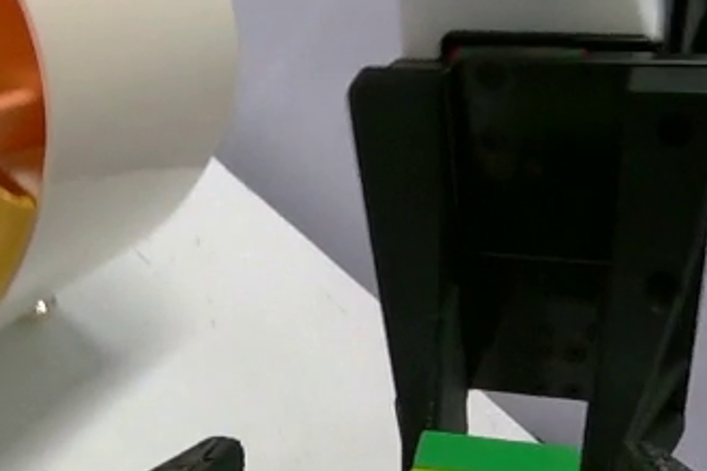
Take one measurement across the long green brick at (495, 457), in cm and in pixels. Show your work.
True size ≈ 3.2 cm
Edge pixels: (416, 447), (579, 468)
Size in the image = sqrt((579 - 416)^2 + (468 - 447)^2) = 164 px
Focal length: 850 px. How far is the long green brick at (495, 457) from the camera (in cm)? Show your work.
Distance from the camera = focal length * true size / size in the image = 850 * 3.2 / 164 = 16.6 cm
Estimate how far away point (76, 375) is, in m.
0.495
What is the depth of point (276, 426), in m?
0.575
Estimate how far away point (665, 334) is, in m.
0.184
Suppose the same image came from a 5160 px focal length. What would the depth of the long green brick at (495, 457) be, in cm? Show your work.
Distance from the camera = focal length * true size / size in the image = 5160 * 3.2 / 164 = 100.7 cm
